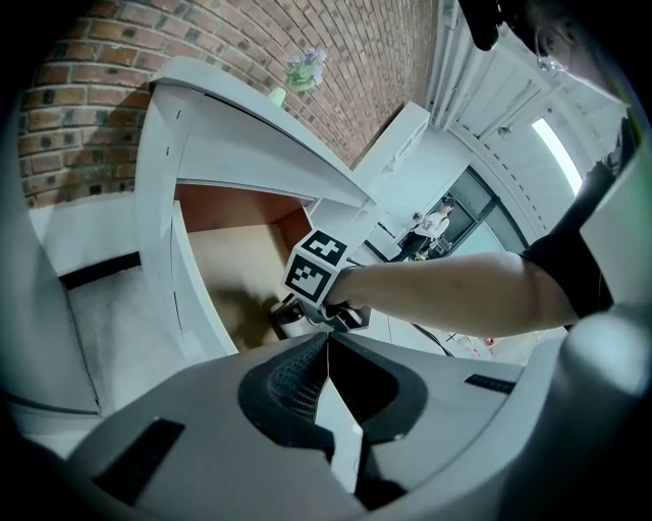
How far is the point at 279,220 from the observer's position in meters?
0.419

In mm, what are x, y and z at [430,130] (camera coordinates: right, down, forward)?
(1983, -2449, 2085)

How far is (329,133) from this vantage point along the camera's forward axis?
3.266 feet

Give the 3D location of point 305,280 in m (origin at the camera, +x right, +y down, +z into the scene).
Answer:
(-0.025, 0.026, 0.177)

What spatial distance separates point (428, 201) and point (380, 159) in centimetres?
163.1

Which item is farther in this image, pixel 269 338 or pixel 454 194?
pixel 454 194

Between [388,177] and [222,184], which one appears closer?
[222,184]

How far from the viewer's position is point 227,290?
25.1 cm

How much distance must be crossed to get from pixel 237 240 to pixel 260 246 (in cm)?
6.1

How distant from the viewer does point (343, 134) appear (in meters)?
1.123

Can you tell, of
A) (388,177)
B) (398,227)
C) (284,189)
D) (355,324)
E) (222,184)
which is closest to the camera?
(222,184)

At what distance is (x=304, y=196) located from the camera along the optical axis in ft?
1.062

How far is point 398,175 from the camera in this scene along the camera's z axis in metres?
2.544

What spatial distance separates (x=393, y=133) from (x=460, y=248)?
9.076 feet

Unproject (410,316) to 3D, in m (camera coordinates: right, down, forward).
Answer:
(0.094, 0.067, 0.155)

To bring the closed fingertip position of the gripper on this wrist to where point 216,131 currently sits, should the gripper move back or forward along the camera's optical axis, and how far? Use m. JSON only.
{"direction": "back", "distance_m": 0.019}

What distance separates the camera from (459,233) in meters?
2.621

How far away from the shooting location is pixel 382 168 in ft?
5.043

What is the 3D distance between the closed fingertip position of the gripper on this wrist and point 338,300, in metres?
0.093

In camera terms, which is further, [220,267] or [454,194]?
[454,194]

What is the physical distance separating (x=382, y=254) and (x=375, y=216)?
1.691m

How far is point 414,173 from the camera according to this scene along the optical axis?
8.007 feet

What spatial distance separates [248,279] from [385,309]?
0.266 m

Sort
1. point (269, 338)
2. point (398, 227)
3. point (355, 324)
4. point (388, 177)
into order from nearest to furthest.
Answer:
point (355, 324)
point (269, 338)
point (388, 177)
point (398, 227)

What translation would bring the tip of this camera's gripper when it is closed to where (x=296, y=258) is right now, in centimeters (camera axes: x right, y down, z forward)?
(-4.2, -5.3, 6.1)

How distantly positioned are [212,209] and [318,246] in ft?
0.558

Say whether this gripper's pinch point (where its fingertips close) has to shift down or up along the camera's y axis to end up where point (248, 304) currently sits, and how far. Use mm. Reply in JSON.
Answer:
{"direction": "down", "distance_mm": 39}
